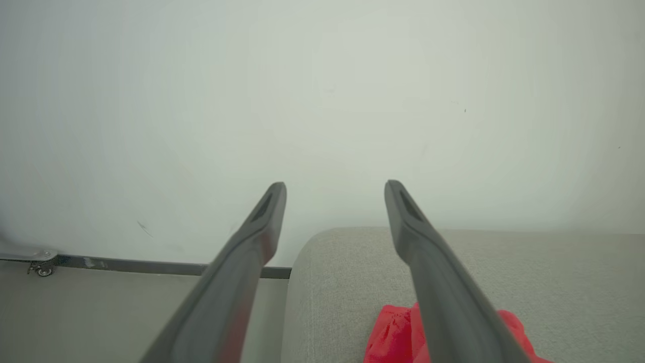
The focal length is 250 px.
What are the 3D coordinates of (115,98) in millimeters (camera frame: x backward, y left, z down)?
(-598, 509, -250)

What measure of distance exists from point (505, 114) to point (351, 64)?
41.5cm

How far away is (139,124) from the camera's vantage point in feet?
2.06

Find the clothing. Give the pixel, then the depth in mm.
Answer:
(393, 333), 248 mm

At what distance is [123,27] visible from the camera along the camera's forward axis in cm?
53.0

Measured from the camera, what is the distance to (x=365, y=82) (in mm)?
592

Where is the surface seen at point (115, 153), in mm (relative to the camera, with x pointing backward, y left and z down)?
(-659, 559, -124)

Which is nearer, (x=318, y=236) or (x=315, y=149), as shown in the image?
(x=318, y=236)

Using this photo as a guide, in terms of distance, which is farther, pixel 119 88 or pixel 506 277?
pixel 119 88

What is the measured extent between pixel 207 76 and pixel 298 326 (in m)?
0.57

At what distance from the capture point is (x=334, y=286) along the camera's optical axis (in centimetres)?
39.8

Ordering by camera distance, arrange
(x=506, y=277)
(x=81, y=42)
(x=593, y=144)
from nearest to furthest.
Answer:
(x=506, y=277)
(x=81, y=42)
(x=593, y=144)

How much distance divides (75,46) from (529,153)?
117.5 cm

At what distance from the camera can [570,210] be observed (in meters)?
0.77

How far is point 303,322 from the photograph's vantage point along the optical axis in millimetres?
372

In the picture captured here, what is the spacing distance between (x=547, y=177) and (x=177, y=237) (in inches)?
44.88

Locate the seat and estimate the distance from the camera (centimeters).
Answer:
(554,267), 44.8 centimeters

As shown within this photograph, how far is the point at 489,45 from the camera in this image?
0.56 meters

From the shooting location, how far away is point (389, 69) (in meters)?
0.58
